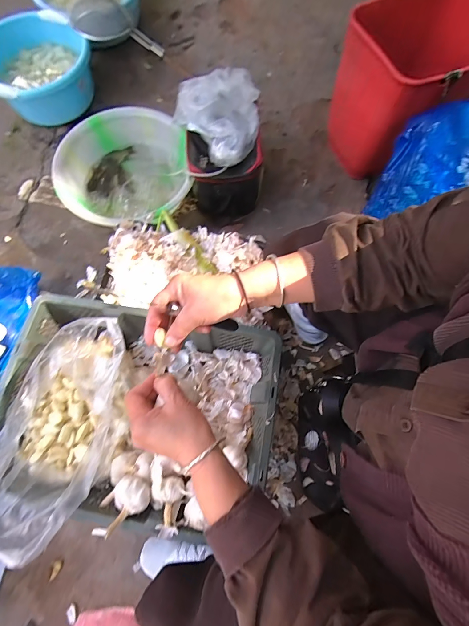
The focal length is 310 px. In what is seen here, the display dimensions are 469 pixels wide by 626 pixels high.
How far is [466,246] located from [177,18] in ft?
4.947

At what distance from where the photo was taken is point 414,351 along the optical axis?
13.69 inches

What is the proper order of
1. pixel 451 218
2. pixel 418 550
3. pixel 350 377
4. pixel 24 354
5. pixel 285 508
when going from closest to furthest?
pixel 418 550 → pixel 451 218 → pixel 350 377 → pixel 24 354 → pixel 285 508

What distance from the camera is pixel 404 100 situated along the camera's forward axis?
70.8cm

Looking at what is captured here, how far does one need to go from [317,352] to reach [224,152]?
56.9 centimetres

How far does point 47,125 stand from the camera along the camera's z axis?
1046 millimetres

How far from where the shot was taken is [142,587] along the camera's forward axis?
68.1cm

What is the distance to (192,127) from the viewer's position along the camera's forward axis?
2.556 feet

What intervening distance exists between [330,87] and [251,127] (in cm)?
65.9

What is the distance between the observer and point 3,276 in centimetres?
86.1

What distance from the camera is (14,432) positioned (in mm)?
472

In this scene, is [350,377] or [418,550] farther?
[350,377]

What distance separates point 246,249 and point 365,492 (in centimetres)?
53.8

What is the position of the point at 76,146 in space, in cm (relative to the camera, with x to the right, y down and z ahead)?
(-45.6, -47.9, 87.9)

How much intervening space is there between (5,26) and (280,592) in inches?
59.32

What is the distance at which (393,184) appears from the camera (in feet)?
2.231

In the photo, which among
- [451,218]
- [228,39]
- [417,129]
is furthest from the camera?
[228,39]

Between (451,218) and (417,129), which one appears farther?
(417,129)

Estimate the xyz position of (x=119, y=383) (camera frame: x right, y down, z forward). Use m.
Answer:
(-0.220, 0.135, 0.586)

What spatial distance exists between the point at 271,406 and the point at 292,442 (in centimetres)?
29.5

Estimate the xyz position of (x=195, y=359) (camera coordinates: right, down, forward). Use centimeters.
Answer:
(-8.3, 10.0, 65.0)

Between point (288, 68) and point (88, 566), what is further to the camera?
point (288, 68)

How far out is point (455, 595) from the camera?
173 millimetres
